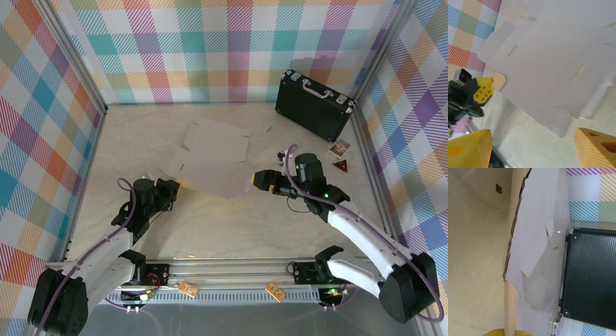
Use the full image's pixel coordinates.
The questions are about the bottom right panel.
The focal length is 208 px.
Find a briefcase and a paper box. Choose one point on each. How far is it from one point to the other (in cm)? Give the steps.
Briefcase: pixel (603, 277), depth: about 59.7 cm
Paper box: pixel (534, 227), depth: about 39.9 cm
Offset in the image plane: about 24.8 cm
Depth offset = 59.7 - 39.9 = 19.8 cm
Distance = sqrt(offset in the image plane^2 + depth offset^2) = sqrt(24.8^2 + 19.8^2) = 31.7 cm
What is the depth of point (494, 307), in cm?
30.4
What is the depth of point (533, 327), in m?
0.490
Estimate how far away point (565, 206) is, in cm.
57.8
